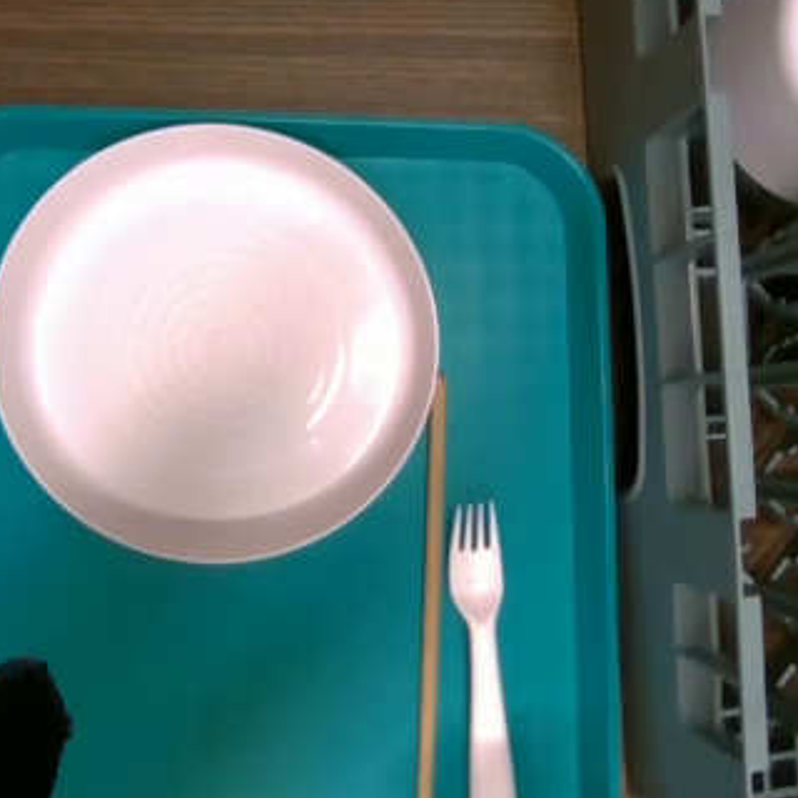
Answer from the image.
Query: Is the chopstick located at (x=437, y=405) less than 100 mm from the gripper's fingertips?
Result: no
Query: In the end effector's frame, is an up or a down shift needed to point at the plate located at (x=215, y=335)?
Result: down
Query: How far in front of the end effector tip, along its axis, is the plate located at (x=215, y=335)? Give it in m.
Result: 0.268 m
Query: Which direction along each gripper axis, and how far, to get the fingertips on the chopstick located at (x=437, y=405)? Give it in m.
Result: left by 0.005 m; down by 0.088 m; forward by 0.268 m
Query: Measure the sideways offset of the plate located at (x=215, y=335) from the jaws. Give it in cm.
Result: left by 10.3 cm
